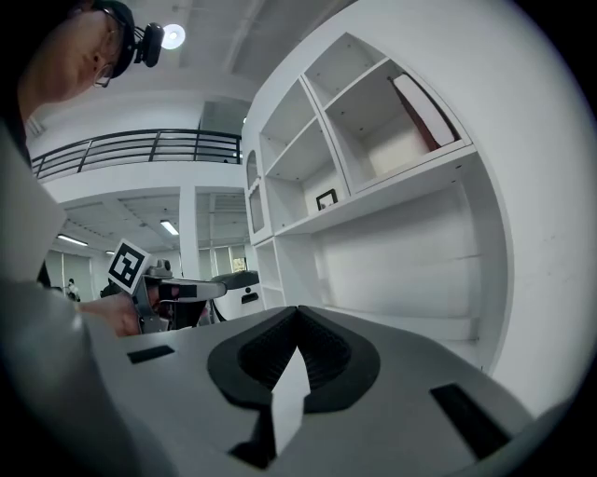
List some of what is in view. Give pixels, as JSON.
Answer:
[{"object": "book", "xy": [426, 114]}]

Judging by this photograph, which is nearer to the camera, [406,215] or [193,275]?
[406,215]

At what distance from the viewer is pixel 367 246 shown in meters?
0.58

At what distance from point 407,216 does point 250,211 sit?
0.83m

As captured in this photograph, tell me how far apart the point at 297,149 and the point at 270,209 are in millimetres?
299

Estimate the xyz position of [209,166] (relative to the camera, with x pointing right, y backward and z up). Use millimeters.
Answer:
(-1417, -1899, 1128)

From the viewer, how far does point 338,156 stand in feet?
1.16

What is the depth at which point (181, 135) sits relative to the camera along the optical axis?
1.86 metres

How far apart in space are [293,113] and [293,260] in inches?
31.40

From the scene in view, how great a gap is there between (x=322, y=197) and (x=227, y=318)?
1229 mm

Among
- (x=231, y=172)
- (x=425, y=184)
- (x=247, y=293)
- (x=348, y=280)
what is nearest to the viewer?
(x=425, y=184)

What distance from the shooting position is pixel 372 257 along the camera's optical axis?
1.860ft

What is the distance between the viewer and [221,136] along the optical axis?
7.590ft

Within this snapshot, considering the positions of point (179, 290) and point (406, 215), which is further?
point (406, 215)

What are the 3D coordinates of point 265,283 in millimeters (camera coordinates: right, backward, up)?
(-203, -838, -292)

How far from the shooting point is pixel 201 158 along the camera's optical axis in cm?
203.8

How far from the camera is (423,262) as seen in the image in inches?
15.86

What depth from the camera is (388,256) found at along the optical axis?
1.677ft
